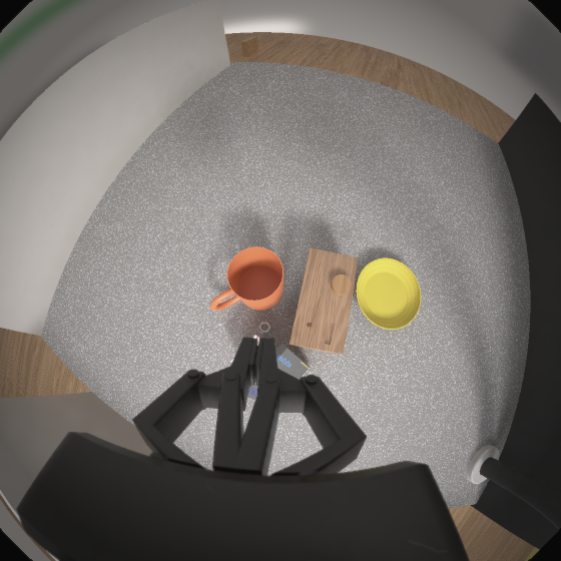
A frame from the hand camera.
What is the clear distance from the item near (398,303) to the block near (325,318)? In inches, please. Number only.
0.6
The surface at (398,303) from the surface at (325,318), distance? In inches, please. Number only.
6.2
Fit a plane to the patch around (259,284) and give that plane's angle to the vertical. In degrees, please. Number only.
90
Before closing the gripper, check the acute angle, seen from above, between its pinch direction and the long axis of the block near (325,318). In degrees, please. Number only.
78
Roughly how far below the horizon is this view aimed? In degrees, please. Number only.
73
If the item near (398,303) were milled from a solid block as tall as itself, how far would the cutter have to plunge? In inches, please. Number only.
0.7
